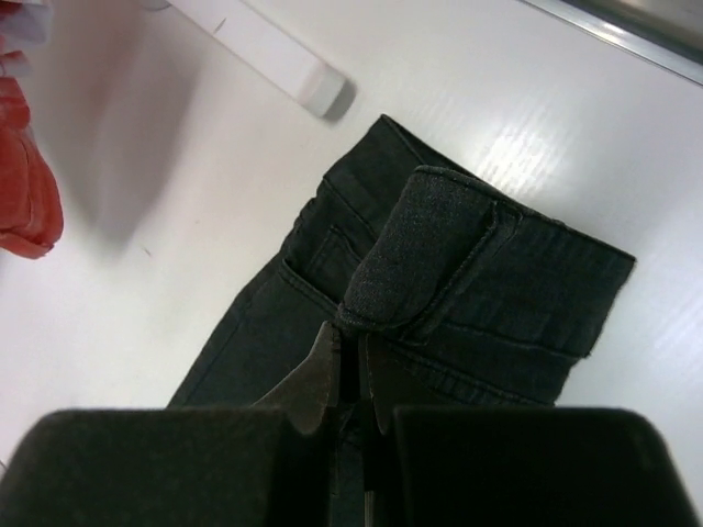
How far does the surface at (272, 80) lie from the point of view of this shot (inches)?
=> 11.1 in
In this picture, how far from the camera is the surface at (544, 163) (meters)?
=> 0.246 m
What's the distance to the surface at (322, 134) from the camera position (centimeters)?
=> 29.2 cm
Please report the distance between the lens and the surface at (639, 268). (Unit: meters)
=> 0.236 m
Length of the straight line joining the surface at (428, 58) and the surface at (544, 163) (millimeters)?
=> 94 mm
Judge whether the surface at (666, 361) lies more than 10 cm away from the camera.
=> yes
